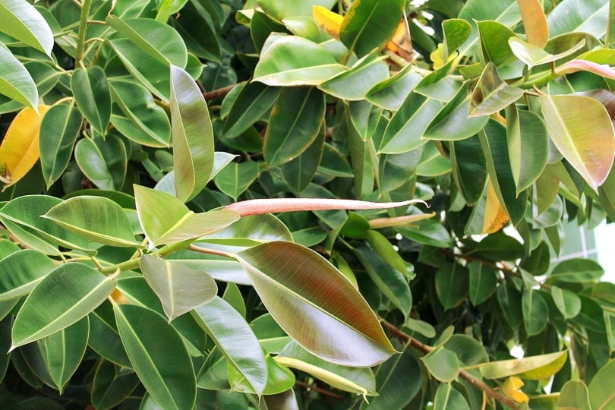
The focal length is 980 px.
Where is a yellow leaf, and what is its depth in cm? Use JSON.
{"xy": [493, 212], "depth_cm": 103.4}
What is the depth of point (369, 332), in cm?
77.0
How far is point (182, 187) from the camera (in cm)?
79.9
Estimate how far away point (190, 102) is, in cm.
80.3
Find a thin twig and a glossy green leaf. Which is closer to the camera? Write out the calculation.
Thin twig: pixel (219, 92), depth ≈ 120.0 cm
Glossy green leaf: pixel (315, 307), depth ≈ 77.6 cm
Compare the depths: 77.6 < 120.0
Closer to the camera: glossy green leaf
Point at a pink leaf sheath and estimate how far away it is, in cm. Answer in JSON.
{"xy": [310, 204], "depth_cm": 76.8}
